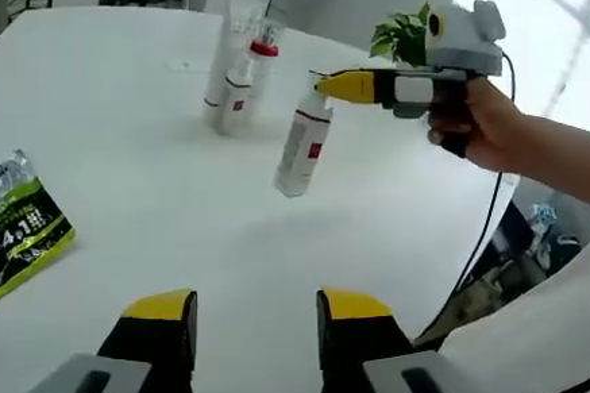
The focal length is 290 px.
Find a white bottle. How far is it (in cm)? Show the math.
Position in the image: (304, 147)
Edge pixels: (287, 139), (321, 149)
Apparent size = √((321 − 287)² + (149 − 139)²) = 35 px
Real size ≈ 3.3 cm
Depth = focal length × real size / apparent size = 290 × 3.3 / 35 = 27.3 cm
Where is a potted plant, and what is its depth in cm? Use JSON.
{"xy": [401, 35], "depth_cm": 88.7}
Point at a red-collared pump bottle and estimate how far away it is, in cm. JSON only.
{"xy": [245, 84], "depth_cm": 36.3}
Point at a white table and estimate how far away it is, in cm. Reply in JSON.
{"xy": [119, 130], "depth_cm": 34.8}
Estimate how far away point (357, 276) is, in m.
0.280
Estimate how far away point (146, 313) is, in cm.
8.2
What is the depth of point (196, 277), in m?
0.231
